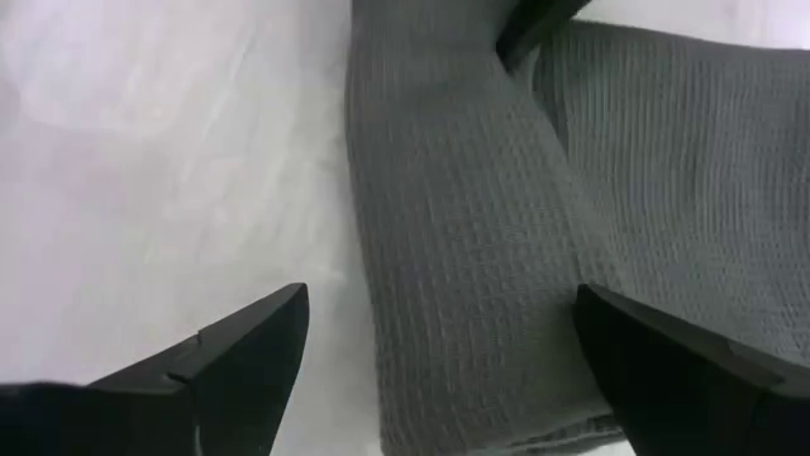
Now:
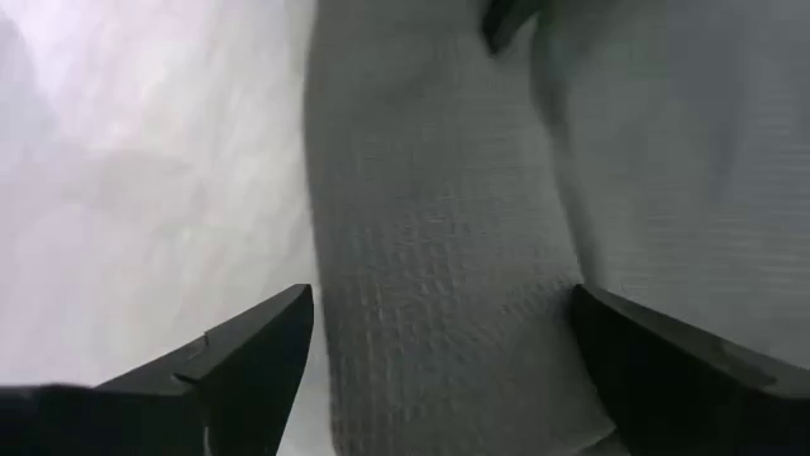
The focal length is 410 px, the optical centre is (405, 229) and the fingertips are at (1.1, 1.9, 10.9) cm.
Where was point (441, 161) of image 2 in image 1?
[466, 166]
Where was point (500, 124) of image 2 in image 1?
[519, 135]
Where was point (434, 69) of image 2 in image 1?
[460, 85]
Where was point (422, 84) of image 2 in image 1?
[449, 98]
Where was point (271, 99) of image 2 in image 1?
[300, 100]
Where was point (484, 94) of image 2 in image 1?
[504, 110]
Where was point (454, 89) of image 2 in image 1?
[475, 101]
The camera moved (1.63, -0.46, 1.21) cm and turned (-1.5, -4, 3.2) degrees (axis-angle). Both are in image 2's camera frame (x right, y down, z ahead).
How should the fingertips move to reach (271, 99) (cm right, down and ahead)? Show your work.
Match in image 1: (300, 100)
Lens distortion: small
With the camera's turn undone = (300, 100) rotated by (1.5, 4, -3.2) degrees = (322, 96)
Parallax in x = 322 - 271 = 51 px
Pixels from centre = 322 - 405 = -83 px
Depth = (focal length · move right - pixels from centre · move ahead) / parallax = (410 · 1.63 - (-83) · 1.21) / 51 = (668.3 - (-100.43)) / 51 = 768.73 / 51 = 15.1 cm
Right of the camera = (x - centre x) · depth / focal length = (271 - 405) · 15.1 / 410 = -4.9 cm
Down from the camera = (y - centre y) · depth / focal length = (99 - 229) · 15.1 / 410 = -4.8 cm
From the fingertips = (right, down, depth) - fingertips = (-4.9, -4.8, 15.1) - (1.1, 1.9, 10.9) = (-6.0, -6.7, 4.2) cm
Between the fingers? no
